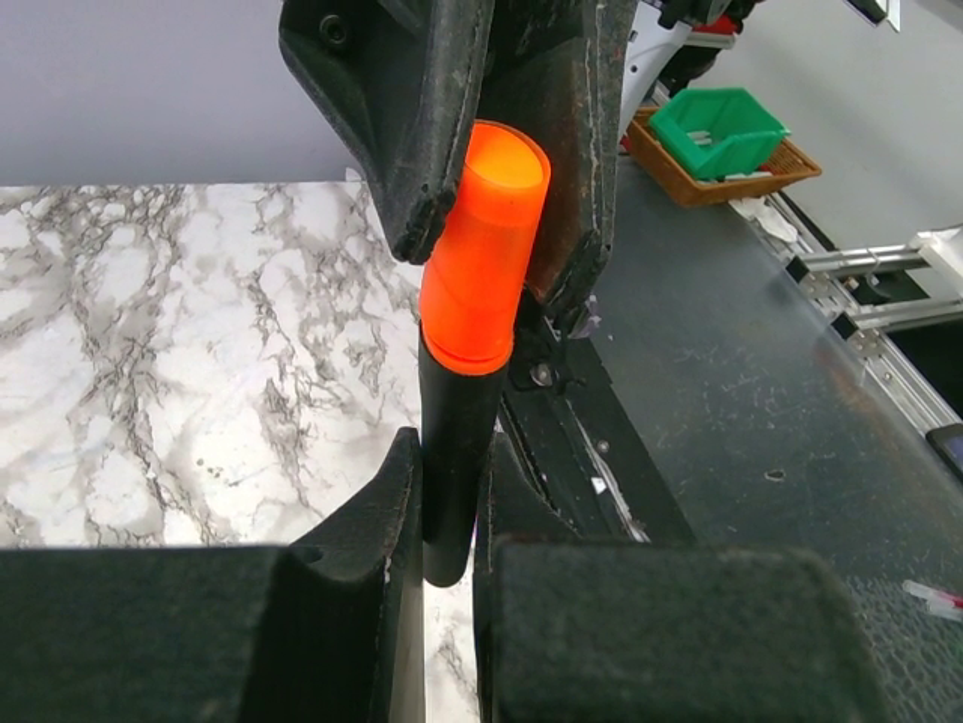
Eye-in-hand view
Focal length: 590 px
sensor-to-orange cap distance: 3in.
